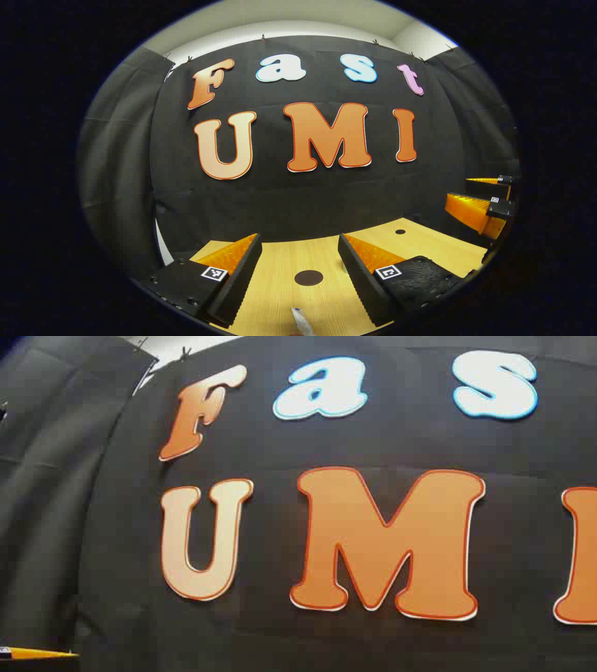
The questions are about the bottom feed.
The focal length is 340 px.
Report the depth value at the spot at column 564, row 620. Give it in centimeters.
39cm

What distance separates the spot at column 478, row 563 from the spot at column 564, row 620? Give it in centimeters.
19cm

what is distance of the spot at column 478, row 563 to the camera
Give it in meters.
0.48m

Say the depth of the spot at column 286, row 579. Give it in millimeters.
615mm

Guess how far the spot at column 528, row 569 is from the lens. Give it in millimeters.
439mm

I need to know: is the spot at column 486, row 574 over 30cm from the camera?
Yes

